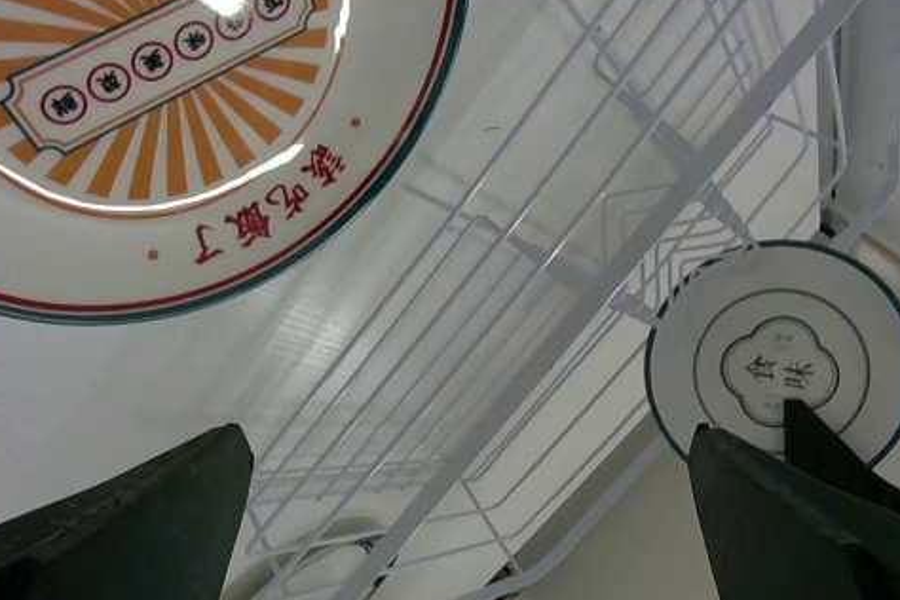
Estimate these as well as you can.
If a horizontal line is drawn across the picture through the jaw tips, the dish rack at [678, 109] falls above it.
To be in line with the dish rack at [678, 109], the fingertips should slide 12.3 centimeters right.
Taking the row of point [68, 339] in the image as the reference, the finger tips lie below it.
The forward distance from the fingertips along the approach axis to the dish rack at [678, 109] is 33.3 centimeters.
